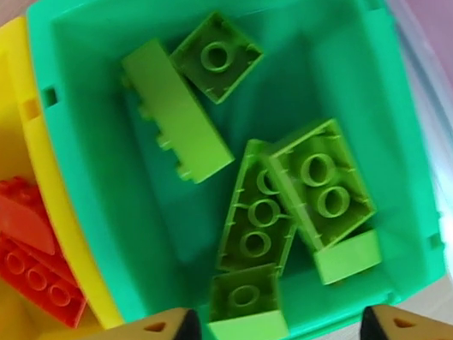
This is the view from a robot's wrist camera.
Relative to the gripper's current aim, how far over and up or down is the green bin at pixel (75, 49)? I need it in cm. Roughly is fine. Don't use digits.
Left: seven centimetres and up: six centimetres
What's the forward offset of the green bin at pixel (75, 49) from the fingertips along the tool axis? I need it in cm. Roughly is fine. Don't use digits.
Six centimetres
